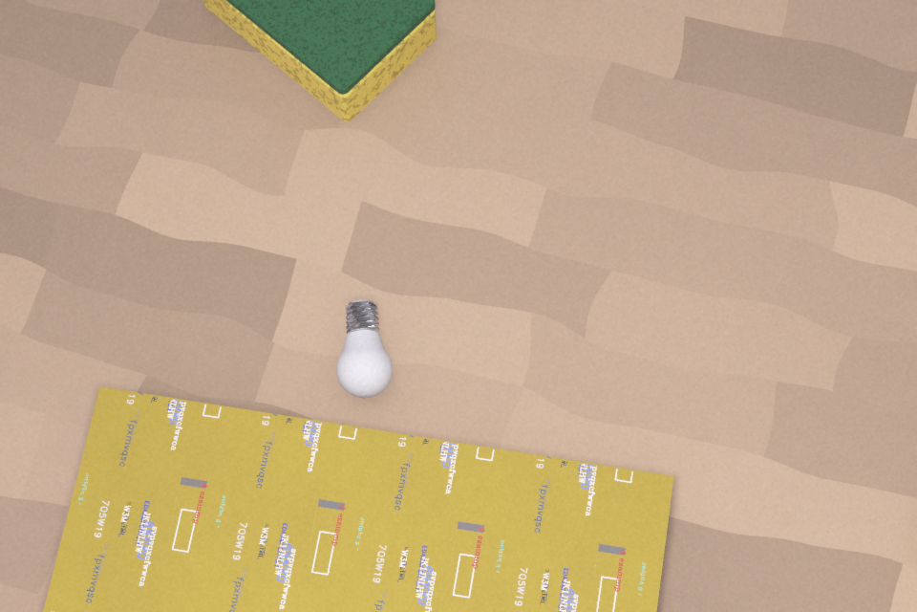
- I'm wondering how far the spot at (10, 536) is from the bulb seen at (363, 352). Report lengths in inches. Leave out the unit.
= 6.4
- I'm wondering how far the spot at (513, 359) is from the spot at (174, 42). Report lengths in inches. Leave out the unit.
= 8.5
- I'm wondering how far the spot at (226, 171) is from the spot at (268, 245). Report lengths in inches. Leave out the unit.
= 1.6
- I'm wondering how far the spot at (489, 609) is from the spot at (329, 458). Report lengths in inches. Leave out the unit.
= 3.5
